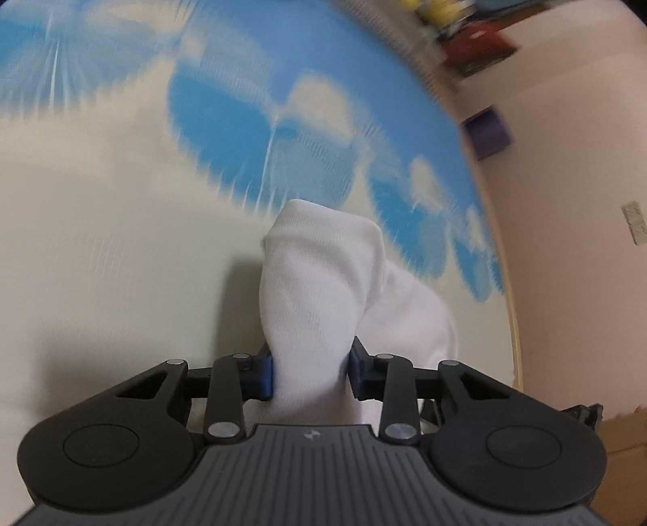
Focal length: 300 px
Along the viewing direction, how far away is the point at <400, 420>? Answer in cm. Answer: 6.4cm
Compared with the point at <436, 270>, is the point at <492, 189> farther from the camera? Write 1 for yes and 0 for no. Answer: 1
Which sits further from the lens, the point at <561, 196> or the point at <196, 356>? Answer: The point at <561, 196>
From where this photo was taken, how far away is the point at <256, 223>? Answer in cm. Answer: 26.0cm
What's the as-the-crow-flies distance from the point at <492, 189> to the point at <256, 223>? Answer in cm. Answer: 132.6cm
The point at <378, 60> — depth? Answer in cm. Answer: 69.4cm
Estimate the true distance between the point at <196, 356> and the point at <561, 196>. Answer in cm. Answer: 141.4cm
